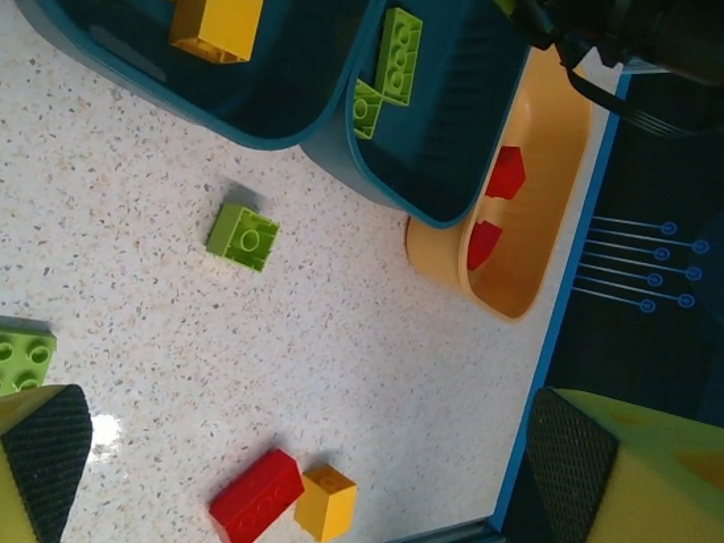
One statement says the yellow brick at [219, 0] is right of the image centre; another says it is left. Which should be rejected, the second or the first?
the first
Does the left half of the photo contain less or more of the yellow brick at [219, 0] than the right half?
more
